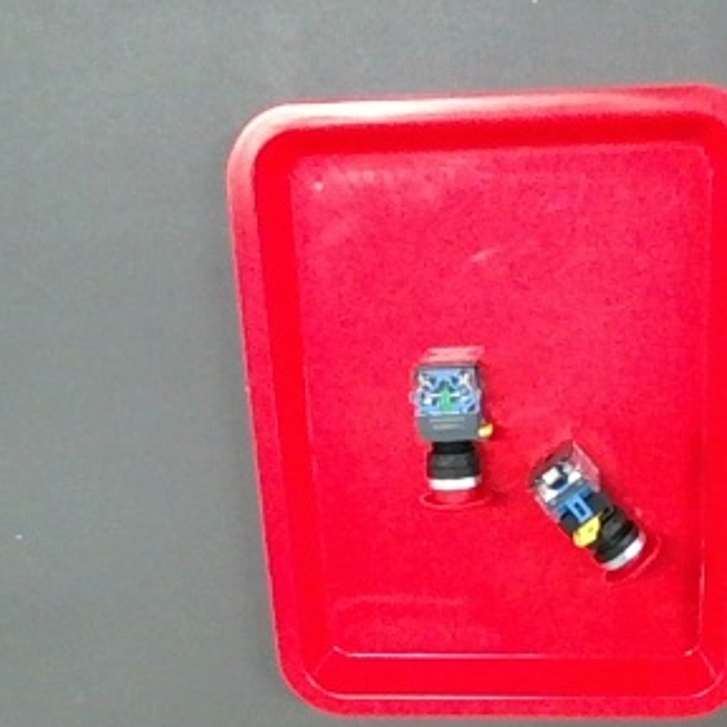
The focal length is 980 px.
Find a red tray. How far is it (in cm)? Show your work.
Pixel: (571, 230)
Opposite edges: (499, 97), (499, 713)
Span in the image = 713 − 97 = 616 px
Physical span ≈ 32.9 cm
Distance = focal length × physical span / span in the image = 980 × 32.9 / 616 = 52.3 cm
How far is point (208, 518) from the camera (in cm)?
56.6
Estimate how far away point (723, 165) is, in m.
0.483
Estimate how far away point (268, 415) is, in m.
0.518
